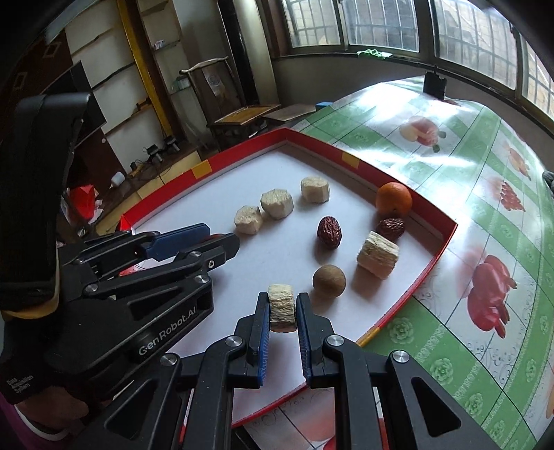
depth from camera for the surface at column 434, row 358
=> 10.5 cm
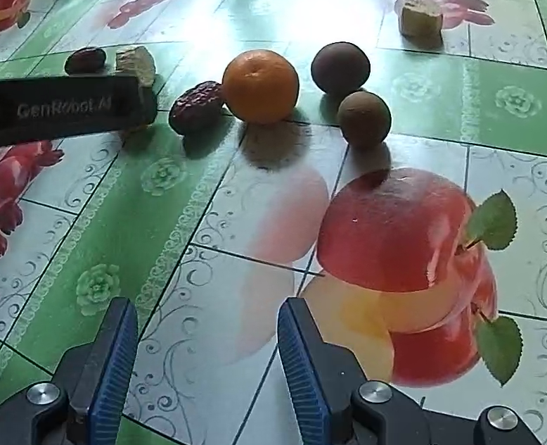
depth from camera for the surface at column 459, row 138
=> 16.5 cm
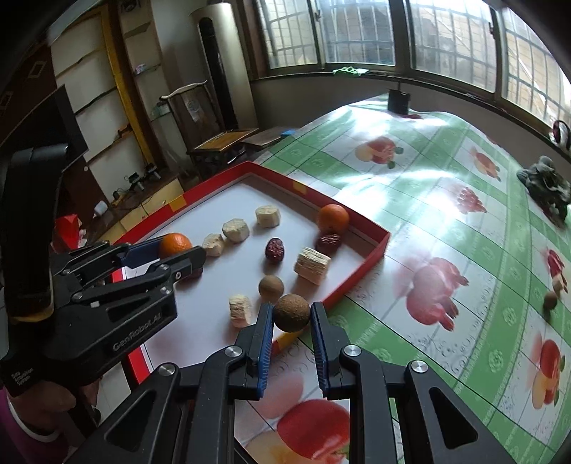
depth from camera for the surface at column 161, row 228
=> 29.5 cm
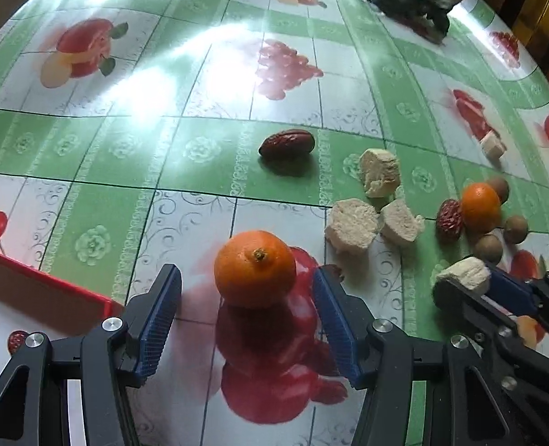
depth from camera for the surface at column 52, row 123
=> 15.7 cm
